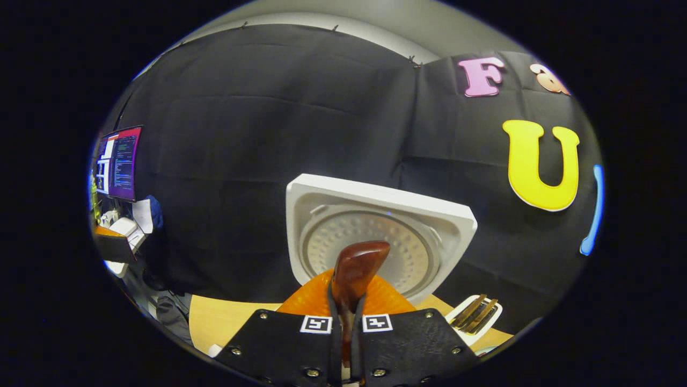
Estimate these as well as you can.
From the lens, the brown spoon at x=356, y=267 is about 8.4 centimeters away.
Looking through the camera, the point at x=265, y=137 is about 72.9 centimeters away.
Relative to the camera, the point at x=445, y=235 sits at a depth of 15.7 centimeters.
